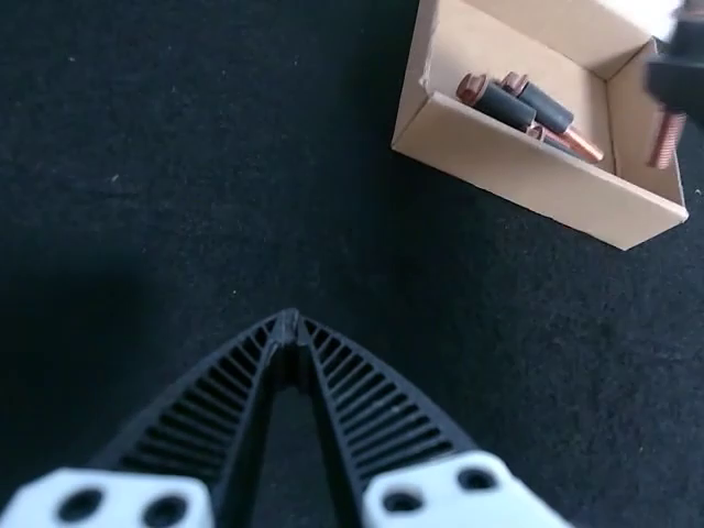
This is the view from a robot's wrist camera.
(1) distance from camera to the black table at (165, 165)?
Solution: 19.6 centimeters
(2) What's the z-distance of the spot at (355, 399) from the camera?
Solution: 9.8 centimeters
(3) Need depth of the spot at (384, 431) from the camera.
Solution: 9.0 centimeters
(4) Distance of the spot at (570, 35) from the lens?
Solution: 31.6 centimeters
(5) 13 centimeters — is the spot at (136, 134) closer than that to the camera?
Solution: No
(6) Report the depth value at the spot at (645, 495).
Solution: 20.6 centimeters
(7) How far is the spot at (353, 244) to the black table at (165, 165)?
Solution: 8.2 centimeters
